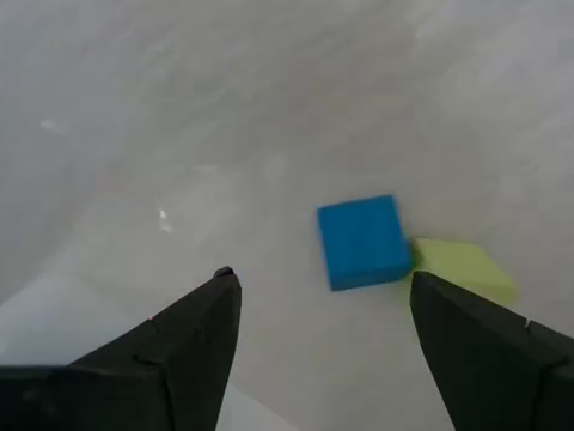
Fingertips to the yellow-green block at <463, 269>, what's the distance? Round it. The fingertips are 6 centimetres from the yellow-green block at <463, 269>.
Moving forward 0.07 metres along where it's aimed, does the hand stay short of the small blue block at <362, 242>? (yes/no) No
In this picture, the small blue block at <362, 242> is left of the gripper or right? Right, no doubt.
